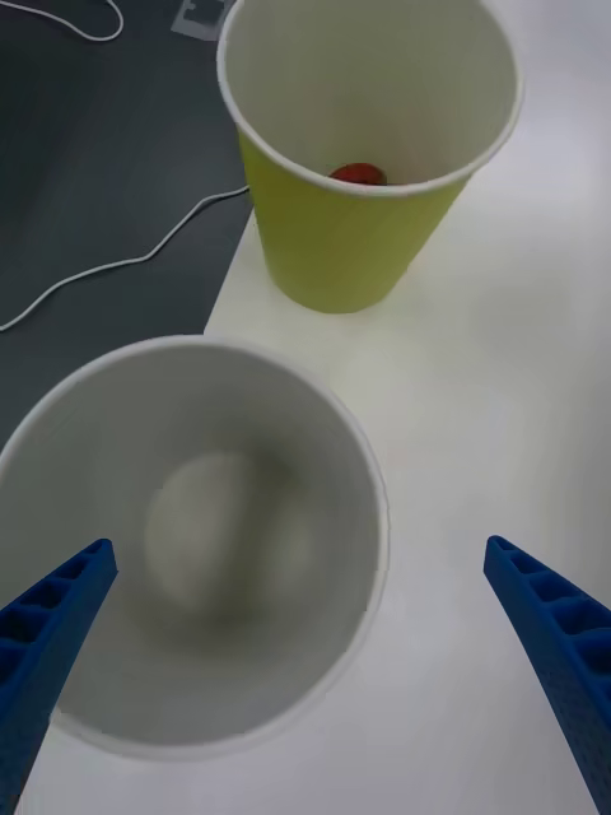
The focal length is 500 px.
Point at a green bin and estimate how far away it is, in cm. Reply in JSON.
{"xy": [339, 248], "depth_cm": 38.6}
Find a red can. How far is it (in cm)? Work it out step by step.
Position in the image: (357, 172)
Edges: (331, 174), (383, 174)
Apparent size = 383 - 331 = 52 px
Actual size ≈ 5.4 cm
Distance from the camera = focal length × actual size / apparent size = 500 × 5.4 / 52 = 51.9 cm
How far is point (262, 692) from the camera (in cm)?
27.6
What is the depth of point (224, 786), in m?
0.423
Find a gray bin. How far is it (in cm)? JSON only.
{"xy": [369, 510], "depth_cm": 27.6}
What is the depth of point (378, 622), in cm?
46.5
